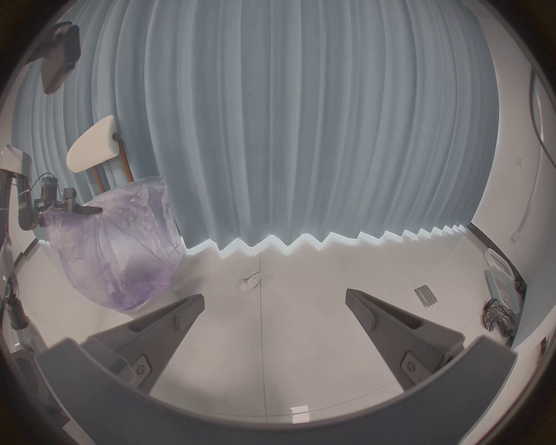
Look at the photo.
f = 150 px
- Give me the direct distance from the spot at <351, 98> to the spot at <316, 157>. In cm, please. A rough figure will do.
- 29 cm
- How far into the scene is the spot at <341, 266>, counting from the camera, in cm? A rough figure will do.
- 73 cm
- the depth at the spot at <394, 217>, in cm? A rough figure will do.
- 80 cm
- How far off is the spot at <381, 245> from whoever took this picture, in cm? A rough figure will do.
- 83 cm
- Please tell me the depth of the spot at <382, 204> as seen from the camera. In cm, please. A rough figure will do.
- 75 cm
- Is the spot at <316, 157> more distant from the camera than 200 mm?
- yep
